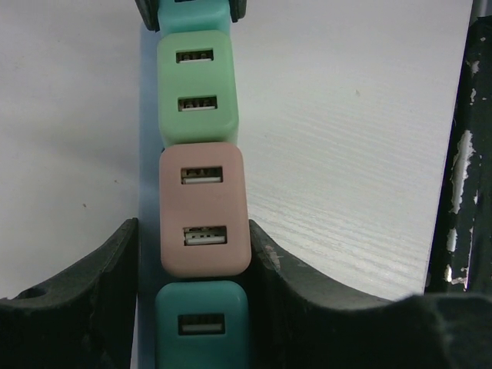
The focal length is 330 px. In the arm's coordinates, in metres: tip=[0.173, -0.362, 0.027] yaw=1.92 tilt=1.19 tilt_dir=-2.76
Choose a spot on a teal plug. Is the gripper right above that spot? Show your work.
Teal plug: at (202, 307)
Spot straight below the gripper: (192, 227)
Gap right in the picture ≈ 0.008 m
Gap up in the picture ≈ -0.032 m
Picture right, in the arm's axes = (cos(yaw), sin(yaw)) = (cos(1.92), sin(1.92)) = (-0.342, 0.940)
Picture up, in the arm's axes = (-sin(yaw), cos(yaw)) = (-0.940, -0.342)
Move = gap right × picture right + gap up × picture up = 0.008 × (-0.342, 0.940) + (-0.032) × (-0.940, -0.342) = (0.027, 0.018) m
Goal = tip + move = (0.173, -0.362) + (0.027, 0.018) = (0.200, -0.344) m
Length of the move = √(0.027² + 0.018²) = 0.032 m
Lined up (within 0.02 m)? 0.032 ≥ 0.02, so no
